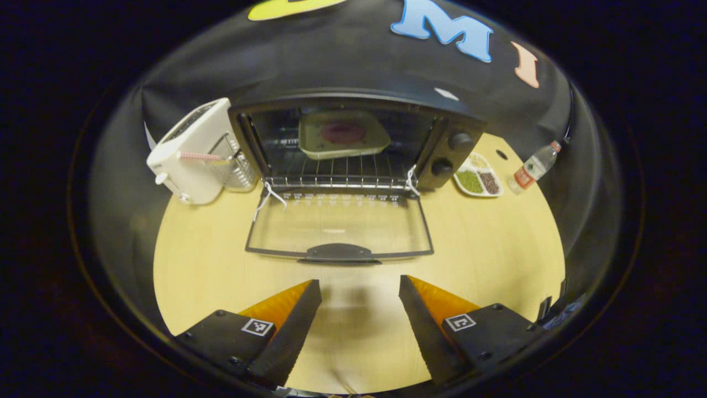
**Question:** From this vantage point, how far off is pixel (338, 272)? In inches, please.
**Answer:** I'd estimate 10 in.

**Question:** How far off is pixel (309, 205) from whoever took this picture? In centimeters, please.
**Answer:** The depth is 30 cm.

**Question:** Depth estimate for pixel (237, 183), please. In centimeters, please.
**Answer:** 28 cm, roughly.

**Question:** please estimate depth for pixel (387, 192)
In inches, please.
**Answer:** The camera is 11 in from pixel (387, 192).

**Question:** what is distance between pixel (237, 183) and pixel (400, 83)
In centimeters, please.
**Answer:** About 34 cm, straight-line.

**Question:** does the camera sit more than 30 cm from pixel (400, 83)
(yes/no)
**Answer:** No.

